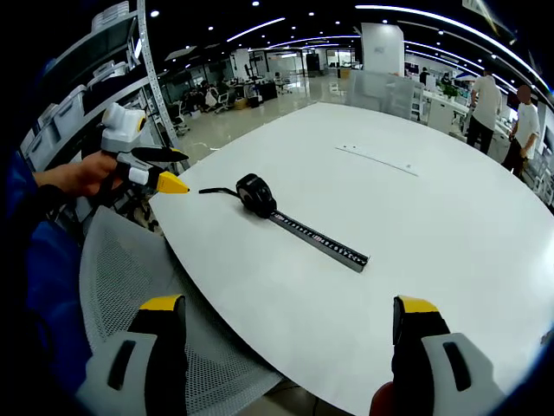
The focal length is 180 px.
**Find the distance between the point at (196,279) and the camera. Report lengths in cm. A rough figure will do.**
The point at (196,279) sits about 32 centimetres away.

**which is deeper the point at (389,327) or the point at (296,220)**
It's the point at (296,220).

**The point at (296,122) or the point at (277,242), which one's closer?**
Pretty sure it's the point at (277,242).

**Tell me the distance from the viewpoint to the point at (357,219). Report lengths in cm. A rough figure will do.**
It's roughly 37 centimetres from the lens.

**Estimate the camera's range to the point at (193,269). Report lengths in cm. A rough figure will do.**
Looks like 33 centimetres.

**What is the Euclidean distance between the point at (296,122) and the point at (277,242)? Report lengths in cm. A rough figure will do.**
Around 69 centimetres, point to point.

